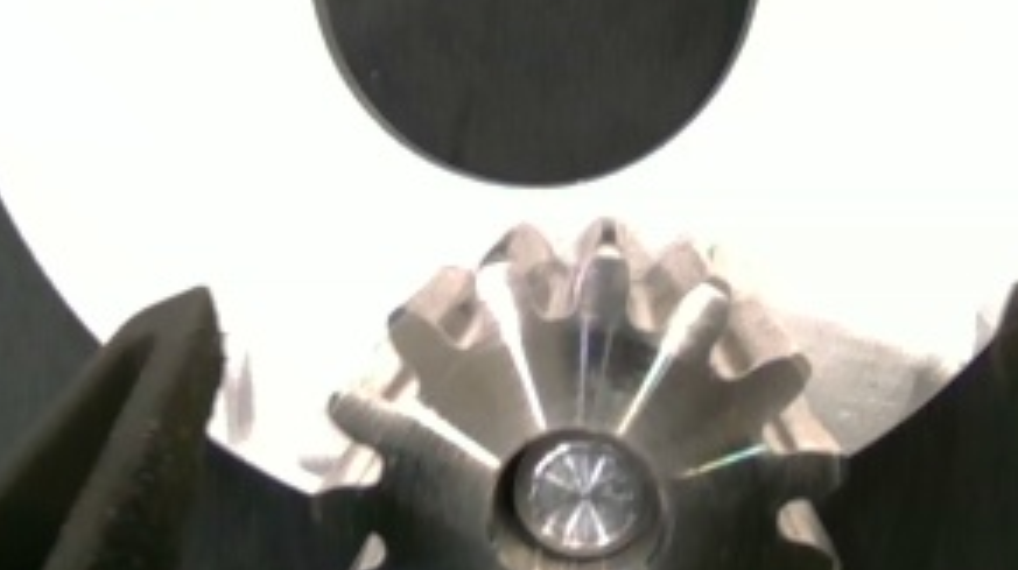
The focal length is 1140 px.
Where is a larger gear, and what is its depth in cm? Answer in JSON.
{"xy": [585, 470], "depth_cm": 10.5}
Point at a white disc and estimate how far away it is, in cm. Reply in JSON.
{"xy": [883, 173], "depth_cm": 12.6}
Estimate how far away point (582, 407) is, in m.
0.103
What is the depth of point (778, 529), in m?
0.105
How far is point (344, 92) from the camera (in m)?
0.130
